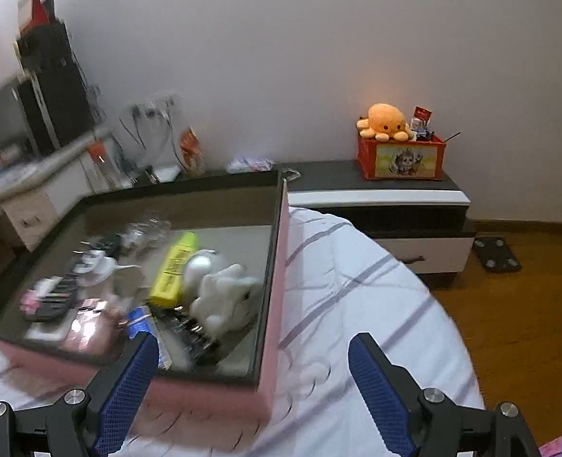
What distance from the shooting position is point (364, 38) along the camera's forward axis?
96.6cm

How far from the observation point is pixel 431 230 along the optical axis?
0.992 meters

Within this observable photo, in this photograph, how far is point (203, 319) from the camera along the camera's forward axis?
197 mm

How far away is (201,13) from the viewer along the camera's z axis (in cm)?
91.9

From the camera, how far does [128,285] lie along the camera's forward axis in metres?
0.245

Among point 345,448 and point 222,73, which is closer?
point 345,448

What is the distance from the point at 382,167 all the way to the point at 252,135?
0.550 m

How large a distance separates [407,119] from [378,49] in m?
0.326

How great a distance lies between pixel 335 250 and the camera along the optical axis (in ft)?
0.925

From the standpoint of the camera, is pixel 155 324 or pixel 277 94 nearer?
pixel 155 324

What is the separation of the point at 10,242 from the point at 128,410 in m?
2.615

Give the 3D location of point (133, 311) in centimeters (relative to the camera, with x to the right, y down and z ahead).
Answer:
(-12.1, 6.7, 21.7)

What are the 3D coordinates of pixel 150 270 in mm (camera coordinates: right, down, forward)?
(-135, 42, 284)

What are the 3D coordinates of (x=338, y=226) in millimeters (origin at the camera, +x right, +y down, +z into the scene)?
(63, -3, 317)

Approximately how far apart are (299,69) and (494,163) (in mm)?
1047

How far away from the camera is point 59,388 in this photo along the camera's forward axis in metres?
0.169

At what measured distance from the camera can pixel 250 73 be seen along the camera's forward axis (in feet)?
3.525

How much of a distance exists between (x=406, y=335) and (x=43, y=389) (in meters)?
0.305

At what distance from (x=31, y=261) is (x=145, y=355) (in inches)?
10.96

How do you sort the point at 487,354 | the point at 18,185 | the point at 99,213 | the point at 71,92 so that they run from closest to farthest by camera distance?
the point at 99,213 → the point at 18,185 → the point at 487,354 → the point at 71,92

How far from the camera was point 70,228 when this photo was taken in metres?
0.316

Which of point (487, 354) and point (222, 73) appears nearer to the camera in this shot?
point (487, 354)

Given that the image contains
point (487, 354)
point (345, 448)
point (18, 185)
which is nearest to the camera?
point (345, 448)
